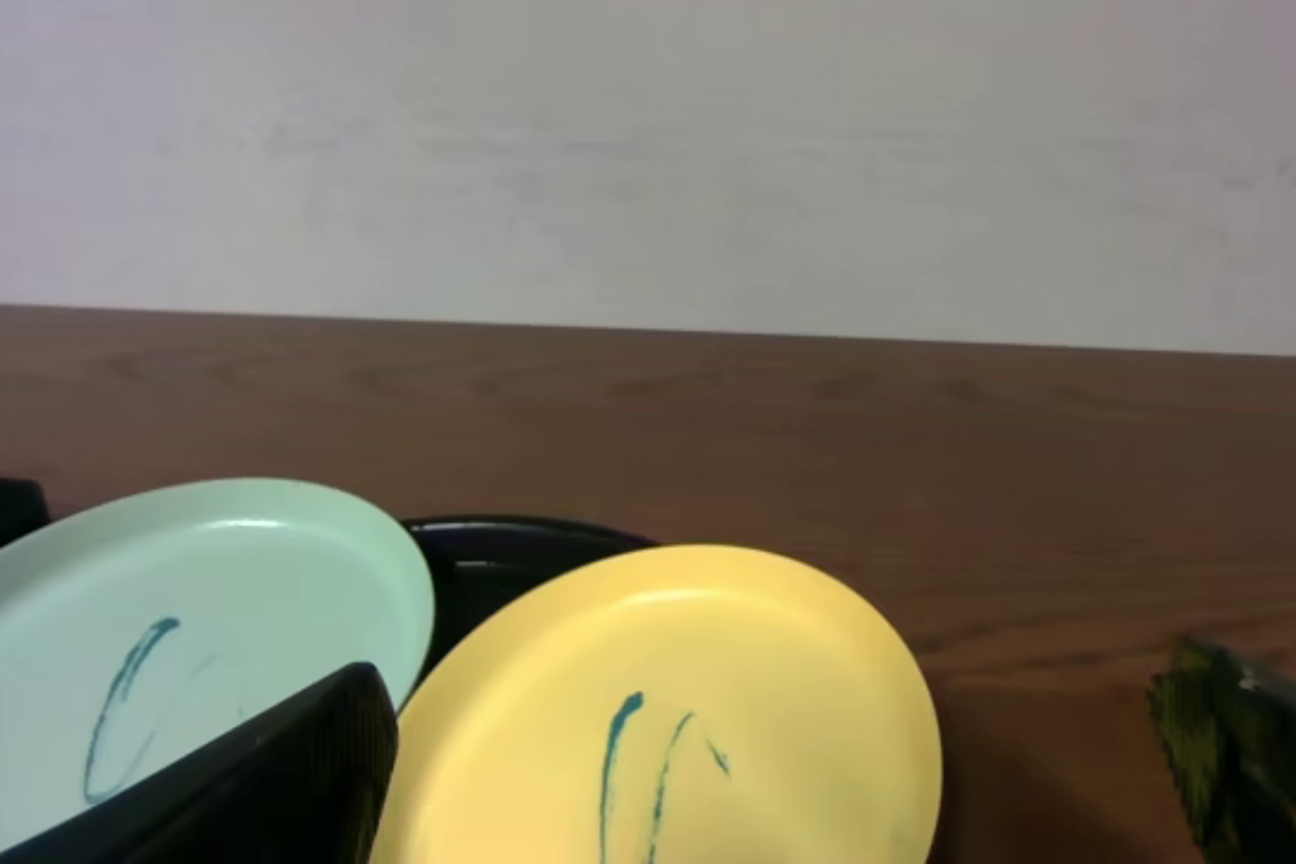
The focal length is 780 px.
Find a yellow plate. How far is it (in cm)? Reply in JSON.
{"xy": [678, 718], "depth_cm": 27.7}
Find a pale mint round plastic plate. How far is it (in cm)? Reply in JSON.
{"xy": [193, 598], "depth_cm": 31.8}
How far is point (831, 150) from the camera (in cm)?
54.3
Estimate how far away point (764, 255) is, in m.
0.583
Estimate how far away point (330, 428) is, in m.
0.493
